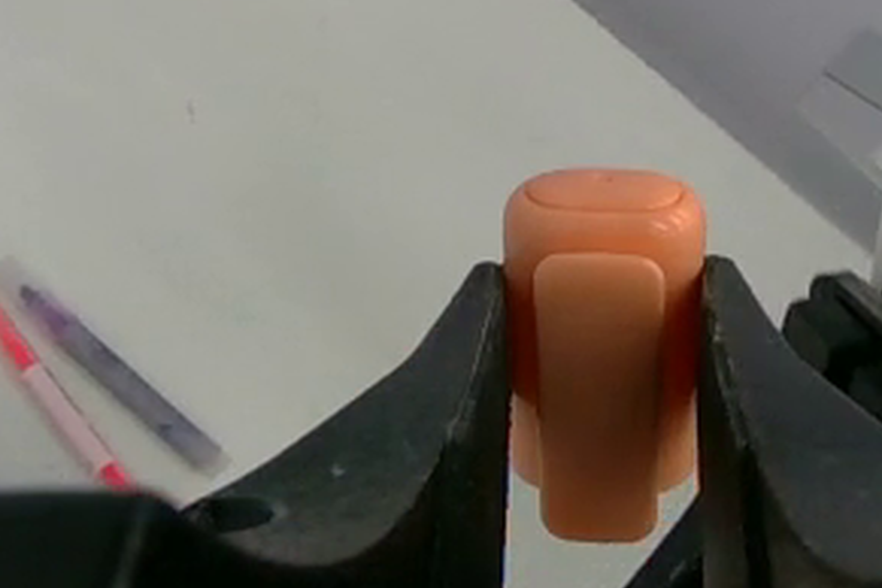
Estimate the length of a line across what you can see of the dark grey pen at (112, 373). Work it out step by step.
Actual size ≈ 10.3 cm
Opposite edges: (20, 290), (216, 466)
Apparent size = √((216 − 20)² + (466 − 290)²) = 263 px
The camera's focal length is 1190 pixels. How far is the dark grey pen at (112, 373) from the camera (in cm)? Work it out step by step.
Depth = focal length × actual size / apparent size = 1190 × 10.3 / 263 = 46.6 cm
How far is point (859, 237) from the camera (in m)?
0.791
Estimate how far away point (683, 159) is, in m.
0.729
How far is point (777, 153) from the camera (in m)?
0.836
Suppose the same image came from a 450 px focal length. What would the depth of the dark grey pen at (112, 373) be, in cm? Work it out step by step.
Depth = focal length × actual size / apparent size = 450 × 10.3 / 263 = 17.6 cm
